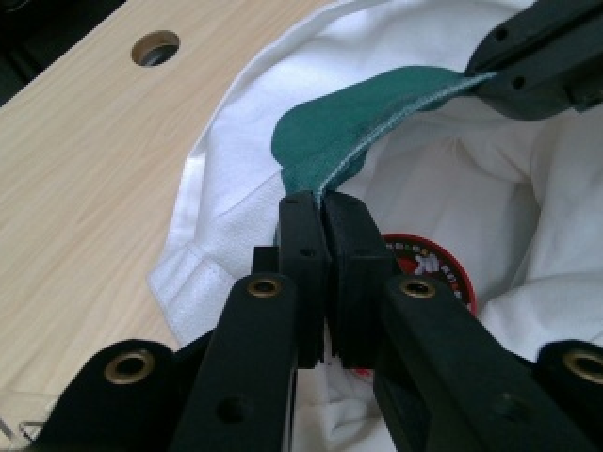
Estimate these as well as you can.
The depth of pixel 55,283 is 29.2 cm.
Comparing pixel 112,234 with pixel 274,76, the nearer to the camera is pixel 274,76.
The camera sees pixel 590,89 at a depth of 9.6 cm.
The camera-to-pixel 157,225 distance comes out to 30.4 cm.
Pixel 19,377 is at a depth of 26.5 cm.
